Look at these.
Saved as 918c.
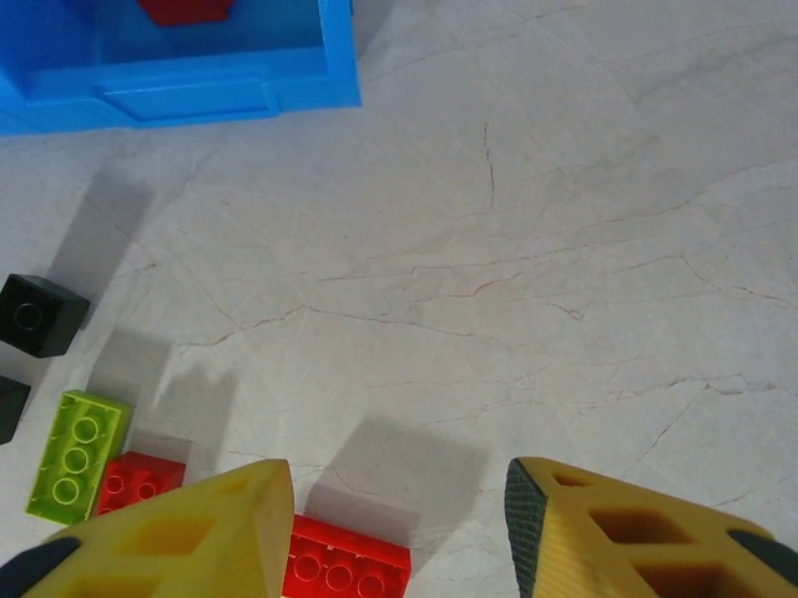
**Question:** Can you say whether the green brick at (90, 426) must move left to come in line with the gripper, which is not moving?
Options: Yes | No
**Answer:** No

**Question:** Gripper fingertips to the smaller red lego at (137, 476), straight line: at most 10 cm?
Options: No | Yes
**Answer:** No

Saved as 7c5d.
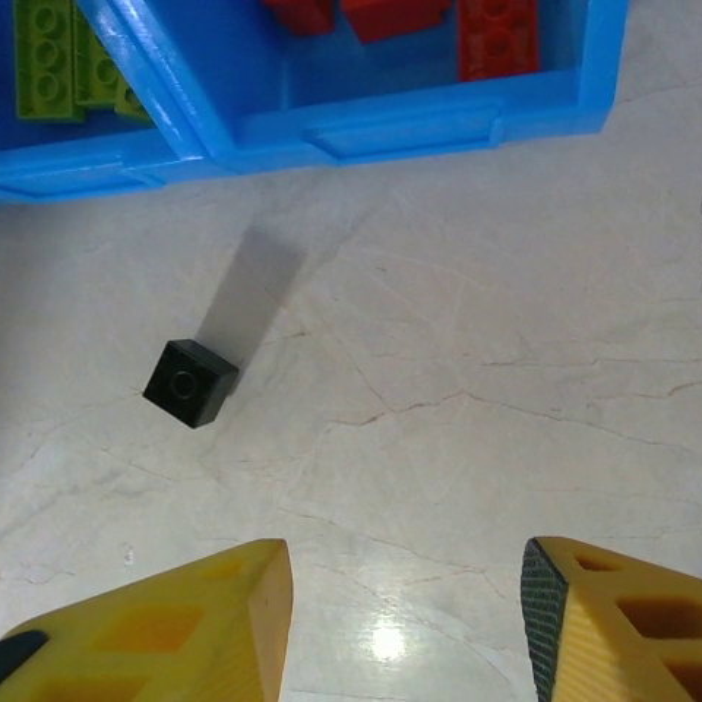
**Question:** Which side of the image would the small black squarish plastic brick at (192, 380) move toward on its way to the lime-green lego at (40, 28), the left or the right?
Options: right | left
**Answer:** left

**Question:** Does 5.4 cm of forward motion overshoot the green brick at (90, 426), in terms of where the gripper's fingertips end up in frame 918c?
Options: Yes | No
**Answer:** No

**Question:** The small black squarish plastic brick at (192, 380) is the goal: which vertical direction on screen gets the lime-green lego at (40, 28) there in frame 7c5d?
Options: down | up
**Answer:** down

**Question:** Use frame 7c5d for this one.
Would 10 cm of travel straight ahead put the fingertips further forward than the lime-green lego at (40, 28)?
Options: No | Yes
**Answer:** No

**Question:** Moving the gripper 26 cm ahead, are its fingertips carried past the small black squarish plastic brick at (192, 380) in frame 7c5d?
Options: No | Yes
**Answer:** Yes

